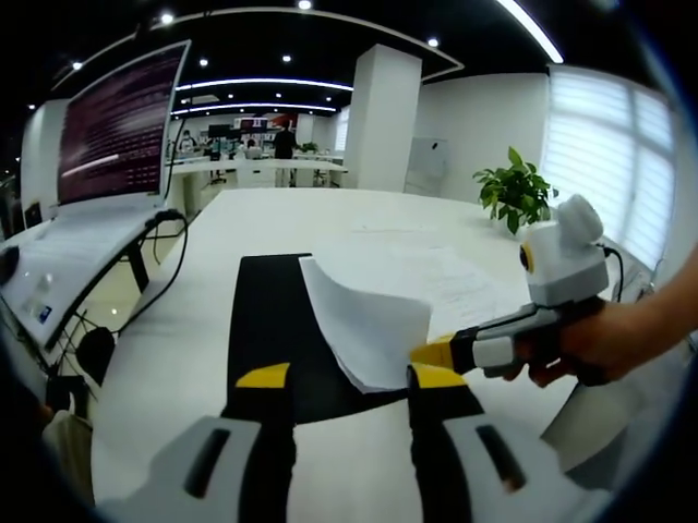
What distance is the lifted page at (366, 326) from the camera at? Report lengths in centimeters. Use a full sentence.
Measured from the camera, the lifted page at (366, 326) is 27.5 centimeters away.

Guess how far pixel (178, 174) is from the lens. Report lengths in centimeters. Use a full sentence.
From where the picture was taken, pixel (178, 174) is about 186.6 centimeters away.

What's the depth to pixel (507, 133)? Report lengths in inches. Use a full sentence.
Looking through the camera, pixel (507, 133) is about 79.8 inches away.

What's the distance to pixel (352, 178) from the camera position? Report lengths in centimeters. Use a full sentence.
The z-distance from the camera to pixel (352, 178) is 291.5 centimeters.

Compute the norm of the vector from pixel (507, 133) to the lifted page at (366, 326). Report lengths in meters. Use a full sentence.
Between pixel (507, 133) and the lifted page at (366, 326), the distance is 3.084 meters.

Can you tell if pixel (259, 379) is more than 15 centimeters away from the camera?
no

